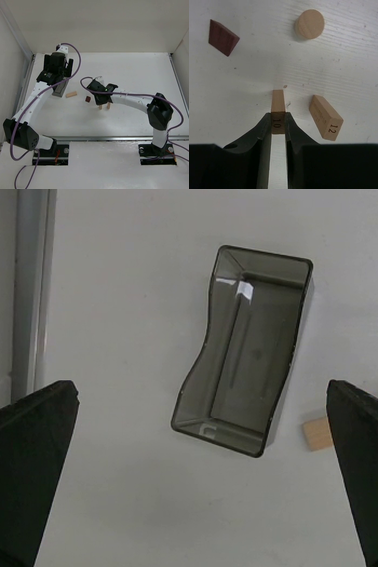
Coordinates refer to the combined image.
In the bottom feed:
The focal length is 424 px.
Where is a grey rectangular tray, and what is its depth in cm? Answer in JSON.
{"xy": [246, 348], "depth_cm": 40.1}
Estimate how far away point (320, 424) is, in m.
0.36
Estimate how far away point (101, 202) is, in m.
0.48
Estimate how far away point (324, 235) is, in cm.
39.2
